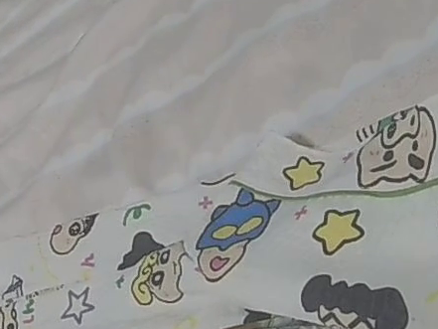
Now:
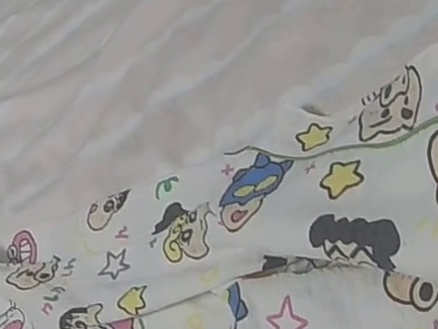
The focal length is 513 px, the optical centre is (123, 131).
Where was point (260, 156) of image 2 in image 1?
[243, 191]
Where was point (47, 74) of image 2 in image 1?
[10, 77]
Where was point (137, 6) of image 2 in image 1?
[108, 9]
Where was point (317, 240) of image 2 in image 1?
[310, 304]
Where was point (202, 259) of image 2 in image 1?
[175, 305]
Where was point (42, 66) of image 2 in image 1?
[5, 68]
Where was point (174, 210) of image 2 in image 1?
[143, 241]
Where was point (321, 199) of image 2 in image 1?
[314, 253]
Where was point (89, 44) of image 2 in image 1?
[56, 47]
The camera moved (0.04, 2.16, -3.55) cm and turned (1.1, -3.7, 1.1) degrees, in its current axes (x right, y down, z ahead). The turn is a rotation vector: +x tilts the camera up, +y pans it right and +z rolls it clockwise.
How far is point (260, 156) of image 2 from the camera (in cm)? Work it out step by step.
In image 1: (243, 191)
Lens distortion: small
Corrected for the turn = (243, 191) rotated by (-1.1, 3.7, -1.1) degrees = (280, 199)
Parallax in y = 199 − 156 = 43 px
Pixels from centre = 199 − 131 = 68 px
Depth = (focal length × move down − pixels from centre × move ahead) / parallax = (513 × 2.16 − 68 × (-3.55)) / 43 = (1108.08 − (-241.4)) / 43 = 1349.48 / 43 = 31.4 cm
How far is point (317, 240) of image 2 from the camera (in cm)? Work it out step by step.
In image 1: (310, 304)
Lens distortion: too large to triangulate
Estimated depth ≈ 22.5 cm
